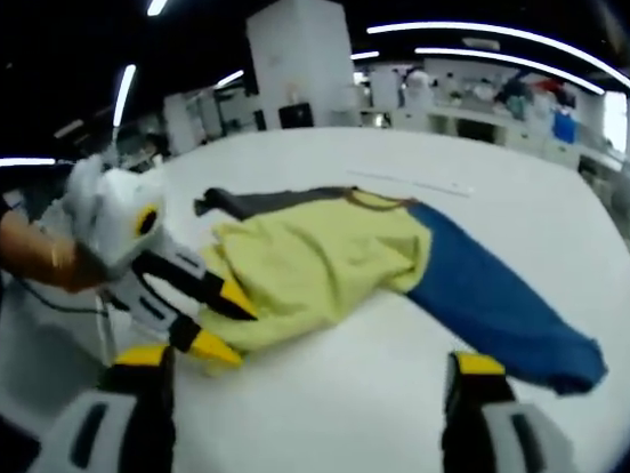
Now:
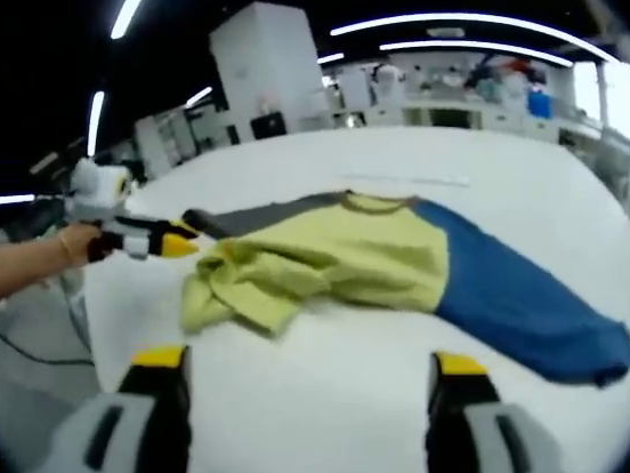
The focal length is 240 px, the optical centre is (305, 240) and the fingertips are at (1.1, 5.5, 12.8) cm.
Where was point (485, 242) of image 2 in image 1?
[468, 246]
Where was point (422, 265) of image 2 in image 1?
[405, 261]
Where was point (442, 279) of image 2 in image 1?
[420, 274]
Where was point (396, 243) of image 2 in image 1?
[386, 239]
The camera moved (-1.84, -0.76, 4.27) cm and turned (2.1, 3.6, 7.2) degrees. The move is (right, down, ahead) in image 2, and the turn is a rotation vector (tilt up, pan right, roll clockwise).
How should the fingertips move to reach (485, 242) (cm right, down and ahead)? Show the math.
Match in image 1: (468, 246)
Lens distortion: too large to triangulate
Estimated depth: about 22.8 cm
Right of the camera: about 21.6 cm
Down from the camera: about 0.2 cm
Offset = (right, down, depth) - fingertips = (21.6, 0.2, 22.8) - (1.1, 5.5, 12.8) = (20.5, -5.3, 10.0) cm
Between the fingers? no
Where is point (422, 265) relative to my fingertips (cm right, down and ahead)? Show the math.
Match in image 1: (405, 261)
Lens distortion: too large to triangulate
Estimated depth: about 21.4 cm
Right of the camera: about 11.5 cm
Down from the camera: about 2.4 cm
Offset = (right, down, depth) - fingertips = (11.5, 2.4, 21.4) - (1.1, 5.5, 12.8) = (10.4, -3.1, 8.6) cm
Between the fingers? no
